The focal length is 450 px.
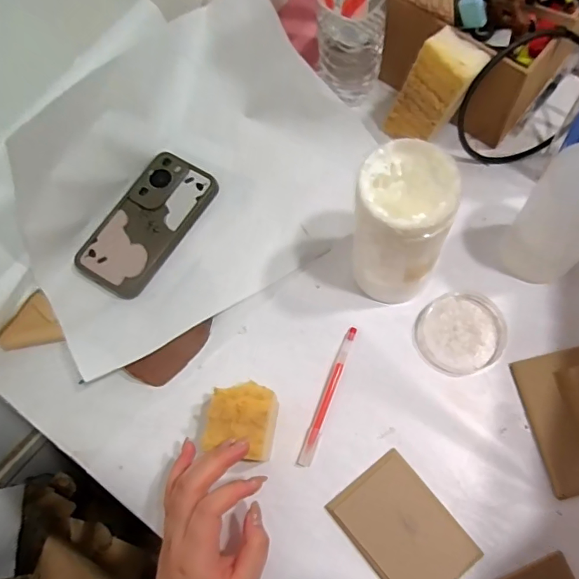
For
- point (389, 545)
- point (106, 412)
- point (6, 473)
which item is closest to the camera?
point (389, 545)

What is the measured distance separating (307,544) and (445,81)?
1.495 feet

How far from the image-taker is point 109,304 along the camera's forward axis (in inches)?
19.53

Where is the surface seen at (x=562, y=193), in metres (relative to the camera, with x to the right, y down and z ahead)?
(0.233, -0.081, 0.373)

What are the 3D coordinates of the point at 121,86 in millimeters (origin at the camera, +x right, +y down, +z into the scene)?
(-154, -184, 493)

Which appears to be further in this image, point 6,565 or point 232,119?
point 6,565

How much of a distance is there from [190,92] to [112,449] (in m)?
0.391

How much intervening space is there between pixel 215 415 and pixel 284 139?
1.052 feet

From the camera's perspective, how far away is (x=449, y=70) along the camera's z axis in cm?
45.0

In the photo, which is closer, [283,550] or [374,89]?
[283,550]

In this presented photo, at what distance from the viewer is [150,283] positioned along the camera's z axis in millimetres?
501

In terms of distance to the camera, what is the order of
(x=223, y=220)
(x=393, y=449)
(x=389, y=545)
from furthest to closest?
(x=223, y=220) → (x=393, y=449) → (x=389, y=545)

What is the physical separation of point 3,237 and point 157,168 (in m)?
0.168

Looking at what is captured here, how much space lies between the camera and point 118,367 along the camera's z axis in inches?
17.86

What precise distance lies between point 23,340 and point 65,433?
110mm

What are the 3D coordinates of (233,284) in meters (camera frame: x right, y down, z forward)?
(-0.055, -0.001, 0.482)

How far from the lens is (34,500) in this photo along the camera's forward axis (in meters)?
0.694

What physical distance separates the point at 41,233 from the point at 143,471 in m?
0.243

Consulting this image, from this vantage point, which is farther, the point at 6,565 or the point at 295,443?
the point at 6,565

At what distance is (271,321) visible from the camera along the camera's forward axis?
464 mm

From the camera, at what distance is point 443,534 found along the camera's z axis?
353 mm

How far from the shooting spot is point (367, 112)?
0.574m

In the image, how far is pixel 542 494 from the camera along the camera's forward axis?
36.0 centimetres
